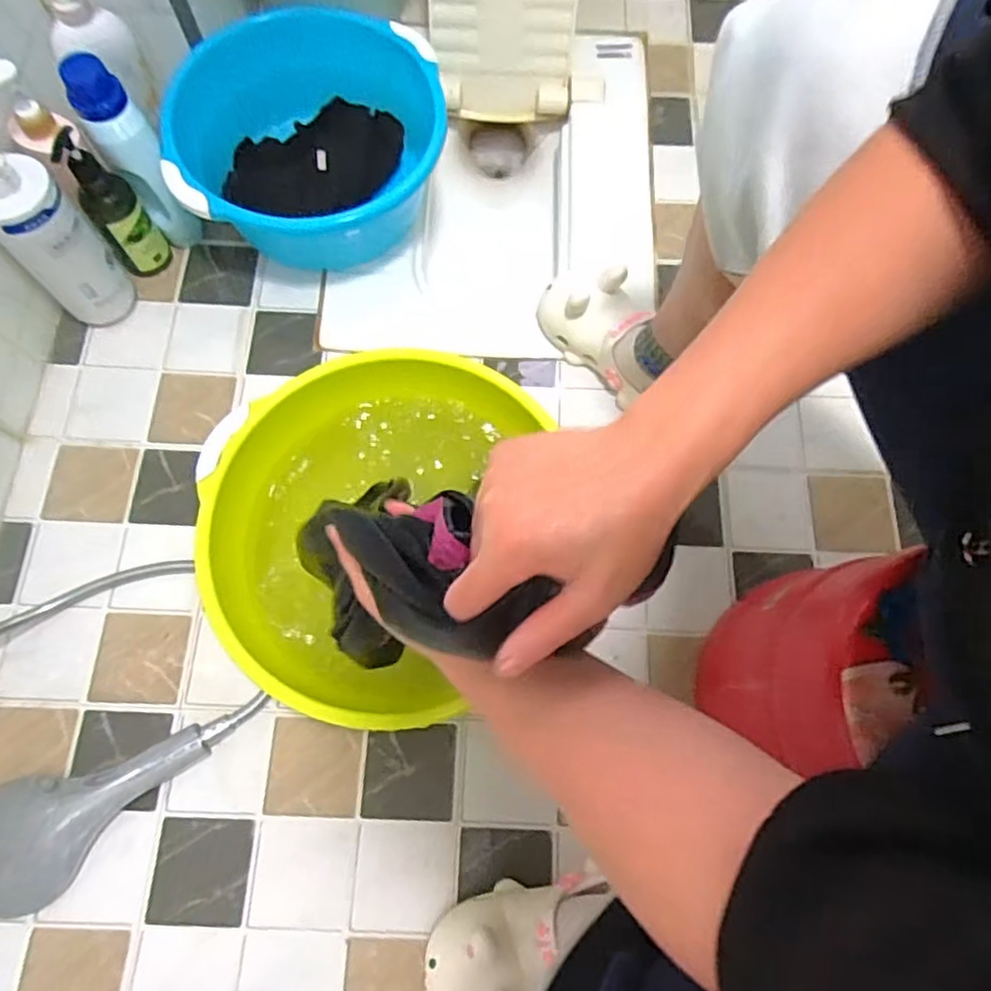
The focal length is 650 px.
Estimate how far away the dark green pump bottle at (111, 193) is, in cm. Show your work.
Endpoints: (58, 131), (161, 273)
Real size ≈ 20.7 cm
Size in pixels = √((161 - 58)² + (273 - 131)²) = 175 px
Distance from the camera = focal length · real size / size in pixels = 650 · 20.7 / 175 = 76.9 cm
